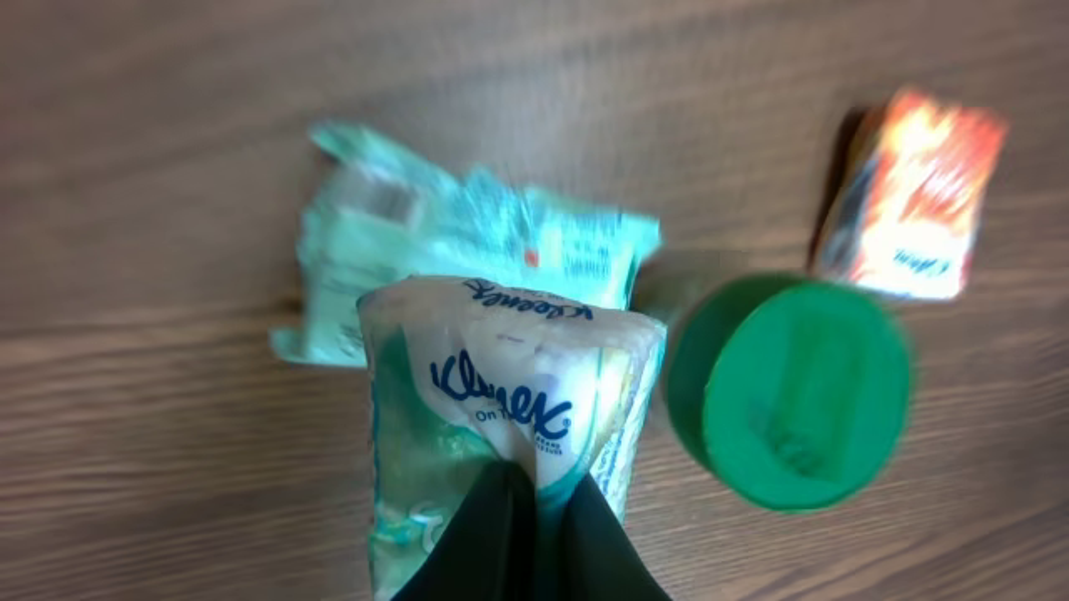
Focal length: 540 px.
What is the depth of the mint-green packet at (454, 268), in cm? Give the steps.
Real size ~ 10.7 cm
Opposite edges: (301, 239), (627, 301)
Size in pixels = sqrt((627 - 301)**2 + (301 - 239)**2) = 332 px
Distance = focal length * real size / size in pixels = 540 * 10.7 / 332 = 17.4 cm
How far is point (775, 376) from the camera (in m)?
0.14
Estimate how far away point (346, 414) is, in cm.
20.4
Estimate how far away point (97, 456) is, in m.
0.19
